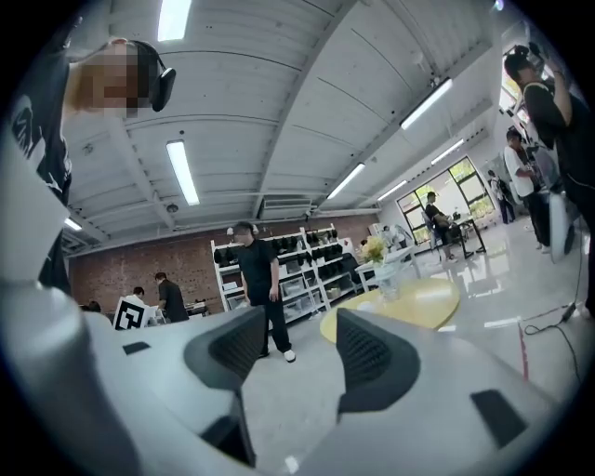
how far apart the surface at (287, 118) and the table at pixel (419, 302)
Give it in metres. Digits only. 2.10
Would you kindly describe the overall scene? This is a wide, fisheye view of a bright indoor workspace with a white ceiling, long lights and a shiny pale floor. Several people are standing or sitting around the room, with shelves along a brick wall and large windows on the right. A gripper with dark ridged pads fills the bottom of the view.
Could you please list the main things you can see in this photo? I can see several people, a yellow table, flowers, white shelves holding dark items, a brick wall, windows, ceiling lights and a gripper with dark ridged pads.
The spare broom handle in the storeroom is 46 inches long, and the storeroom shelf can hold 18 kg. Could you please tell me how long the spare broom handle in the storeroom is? The spare broom handle in the storeroom is 46 inches long.
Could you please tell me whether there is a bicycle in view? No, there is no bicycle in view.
